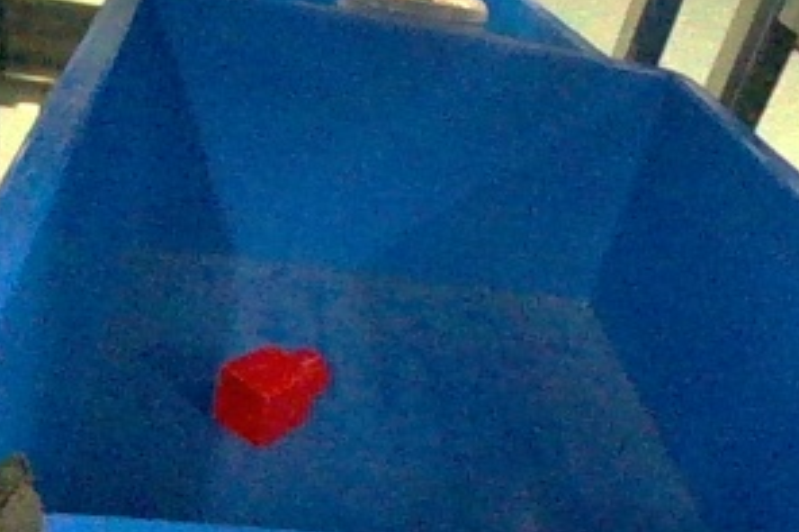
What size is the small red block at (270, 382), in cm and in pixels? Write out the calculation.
Actual size ≈ 4.8 cm
Opposite edges: (239, 433), (291, 351)
Apparent size = √((291 − 239)² + (433 − 351)²) = 97 px
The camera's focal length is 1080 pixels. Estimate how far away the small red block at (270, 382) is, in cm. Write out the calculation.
Depth = focal length × actual size ÷ apparent size = 1080 × 4.8 ÷ 97 = 53.4 cm
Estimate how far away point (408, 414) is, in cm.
59.1
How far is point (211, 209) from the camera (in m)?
0.688
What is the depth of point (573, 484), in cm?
56.7
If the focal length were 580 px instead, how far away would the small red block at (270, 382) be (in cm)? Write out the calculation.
Depth = focal length × actual size ÷ apparent size = 580 × 4.8 ÷ 97 = 28.7 cm
